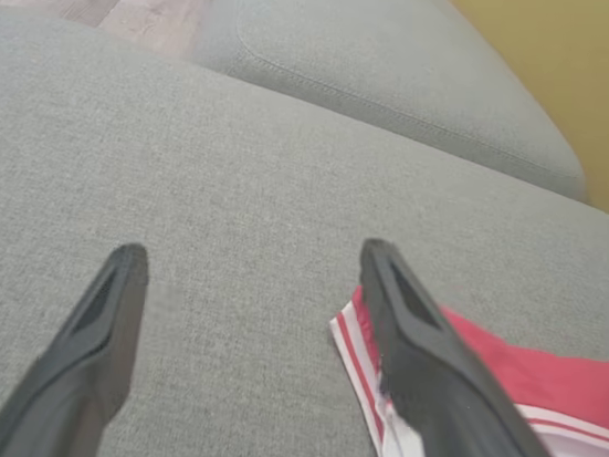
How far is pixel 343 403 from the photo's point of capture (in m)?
0.246

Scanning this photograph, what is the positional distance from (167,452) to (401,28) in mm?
810

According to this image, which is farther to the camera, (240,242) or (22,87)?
(22,87)

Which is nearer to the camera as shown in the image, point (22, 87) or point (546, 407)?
point (546, 407)

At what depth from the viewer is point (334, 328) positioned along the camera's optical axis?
26.6 cm

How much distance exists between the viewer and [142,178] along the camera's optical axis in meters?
0.302

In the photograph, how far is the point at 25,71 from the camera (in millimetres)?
349

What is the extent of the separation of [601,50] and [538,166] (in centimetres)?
31.9

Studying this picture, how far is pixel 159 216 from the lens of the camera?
285 mm

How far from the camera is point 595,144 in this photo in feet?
2.829

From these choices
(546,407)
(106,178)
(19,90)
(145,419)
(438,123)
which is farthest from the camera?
(438,123)

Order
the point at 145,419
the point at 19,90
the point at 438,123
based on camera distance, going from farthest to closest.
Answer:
the point at 438,123 → the point at 19,90 → the point at 145,419

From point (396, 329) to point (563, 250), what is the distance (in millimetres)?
395

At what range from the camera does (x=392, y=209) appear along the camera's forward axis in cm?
38.1

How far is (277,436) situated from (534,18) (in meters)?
1.144

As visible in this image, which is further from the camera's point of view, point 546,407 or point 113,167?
point 113,167

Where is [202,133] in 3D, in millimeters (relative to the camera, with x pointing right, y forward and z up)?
(-70, 366, 66)

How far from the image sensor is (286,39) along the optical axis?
2.230 ft

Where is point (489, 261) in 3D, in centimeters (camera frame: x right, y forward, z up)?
(12.2, 37.5, -2.2)

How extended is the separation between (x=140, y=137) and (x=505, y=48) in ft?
3.482

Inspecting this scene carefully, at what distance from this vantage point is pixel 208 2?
1745 mm

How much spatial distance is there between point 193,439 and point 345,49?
1.948 ft

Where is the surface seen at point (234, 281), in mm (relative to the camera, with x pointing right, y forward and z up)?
(-35, 271, -27)
